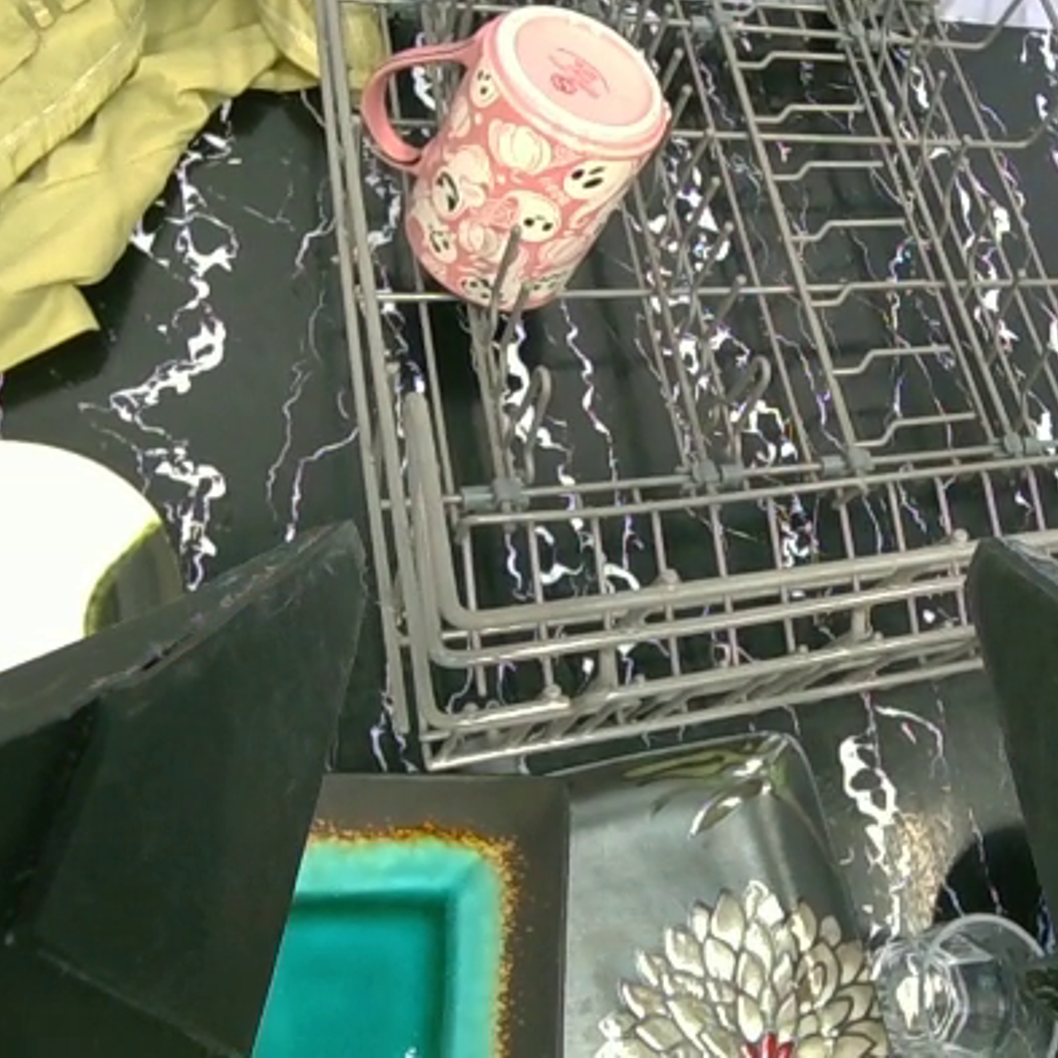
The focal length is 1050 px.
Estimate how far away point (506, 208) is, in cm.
45.5
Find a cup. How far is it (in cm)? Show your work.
Pixel: (559, 116)
Opposite edges: (482, 28), (573, 266)
Size in the image = sqrt((573 - 482)^2 + (266 - 28)^2) = 255 px
Actual size ≈ 11.3 cm
Distance = focal length * actual size / size in the image = 1050 * 11.3 / 255 = 46.5 cm
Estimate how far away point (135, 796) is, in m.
0.086
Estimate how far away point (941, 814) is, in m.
0.517
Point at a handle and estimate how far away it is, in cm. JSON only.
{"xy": [374, 103], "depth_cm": 50.1}
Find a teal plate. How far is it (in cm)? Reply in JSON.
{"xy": [422, 938], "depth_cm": 38.9}
